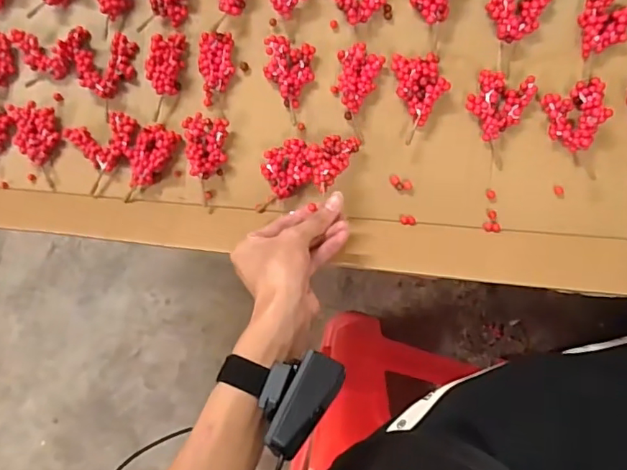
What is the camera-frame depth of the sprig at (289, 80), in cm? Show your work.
Edge pixels: (297, 46), (295, 126)
Actual span across the view ~ 7.9 cm
Span in the image = sqrt((297 - 295)**2 + (126 - 46)**2) = 80 px
Focal length ~ 530 px
Depth = focal length * actual span / span in the image = 530 * 7.9 / 80 = 52.3 cm
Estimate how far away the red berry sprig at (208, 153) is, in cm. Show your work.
Edge pixels: (208, 116), (204, 205)
Actual span across the view ~ 8.9 cm
Span in the image = sqrt((208 - 204)**2 + (205 - 116)**2) = 89 px
Depth = focal length * actual span / span in the image = 530 * 8.9 / 89 = 53.0 cm
